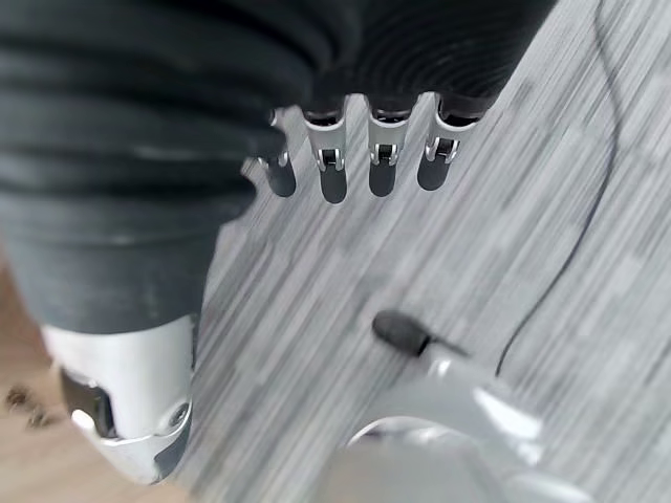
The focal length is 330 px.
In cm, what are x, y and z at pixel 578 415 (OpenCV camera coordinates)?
(44.2, 25.3, 56.5)

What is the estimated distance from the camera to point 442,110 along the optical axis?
108 millimetres

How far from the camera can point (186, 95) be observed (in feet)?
0.16

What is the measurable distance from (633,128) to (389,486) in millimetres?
724

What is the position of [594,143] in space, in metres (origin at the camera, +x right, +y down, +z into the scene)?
(0.485, -0.219, 0.582)

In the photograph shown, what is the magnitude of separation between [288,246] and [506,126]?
468 mm

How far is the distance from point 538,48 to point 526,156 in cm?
20.5

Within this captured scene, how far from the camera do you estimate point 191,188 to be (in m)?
0.05

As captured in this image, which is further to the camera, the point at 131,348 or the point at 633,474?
the point at 633,474

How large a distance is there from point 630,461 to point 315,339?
0.57 meters

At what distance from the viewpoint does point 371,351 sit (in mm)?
631

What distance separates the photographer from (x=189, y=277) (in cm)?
6.2

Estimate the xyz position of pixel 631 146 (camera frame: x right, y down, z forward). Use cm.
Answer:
(54.3, -21.1, 57.1)

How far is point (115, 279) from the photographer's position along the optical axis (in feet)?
0.17

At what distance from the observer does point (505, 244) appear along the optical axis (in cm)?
60.2

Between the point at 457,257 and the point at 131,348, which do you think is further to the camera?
the point at 457,257

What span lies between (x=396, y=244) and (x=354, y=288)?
117 millimetres

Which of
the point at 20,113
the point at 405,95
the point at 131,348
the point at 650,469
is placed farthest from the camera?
the point at 650,469

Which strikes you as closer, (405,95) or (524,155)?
(405,95)

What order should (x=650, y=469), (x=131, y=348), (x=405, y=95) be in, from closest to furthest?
(x=131, y=348)
(x=405, y=95)
(x=650, y=469)

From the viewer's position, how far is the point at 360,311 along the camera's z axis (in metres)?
0.64

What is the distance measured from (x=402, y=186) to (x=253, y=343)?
433mm

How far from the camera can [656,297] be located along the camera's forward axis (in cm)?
55.5
